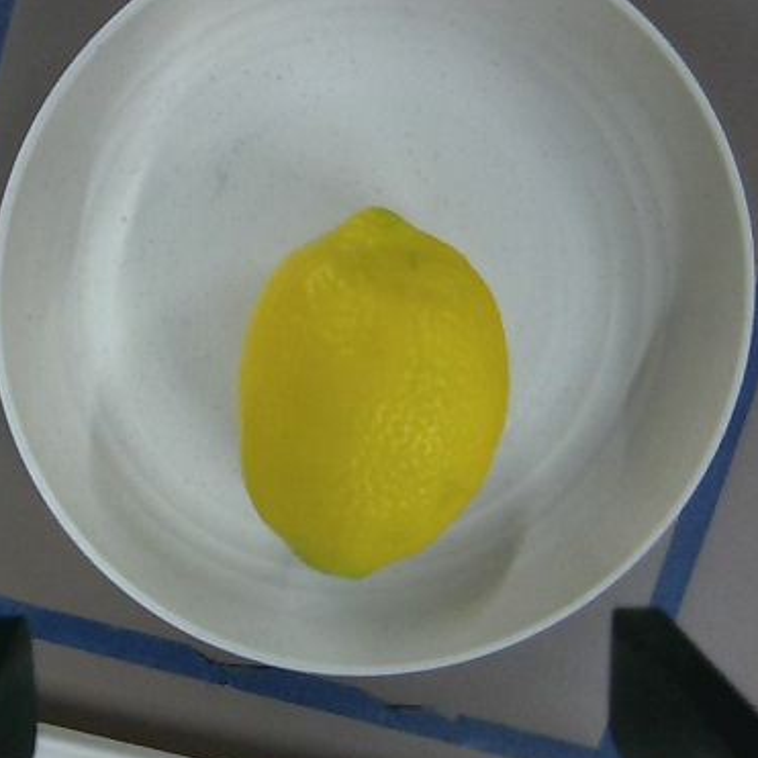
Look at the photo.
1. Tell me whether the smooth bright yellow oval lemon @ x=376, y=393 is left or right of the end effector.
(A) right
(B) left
A
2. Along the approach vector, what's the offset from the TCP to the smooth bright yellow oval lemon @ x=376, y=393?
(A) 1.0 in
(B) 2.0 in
B
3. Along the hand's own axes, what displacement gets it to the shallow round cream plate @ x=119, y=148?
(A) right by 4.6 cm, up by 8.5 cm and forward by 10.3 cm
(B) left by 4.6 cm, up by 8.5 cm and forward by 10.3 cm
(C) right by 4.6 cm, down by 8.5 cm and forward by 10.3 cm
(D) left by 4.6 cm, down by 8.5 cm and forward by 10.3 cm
B
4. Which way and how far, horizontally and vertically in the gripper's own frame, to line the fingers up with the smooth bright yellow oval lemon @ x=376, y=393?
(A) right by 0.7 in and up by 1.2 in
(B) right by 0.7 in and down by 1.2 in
A
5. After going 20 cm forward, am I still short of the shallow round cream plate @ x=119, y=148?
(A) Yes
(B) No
B
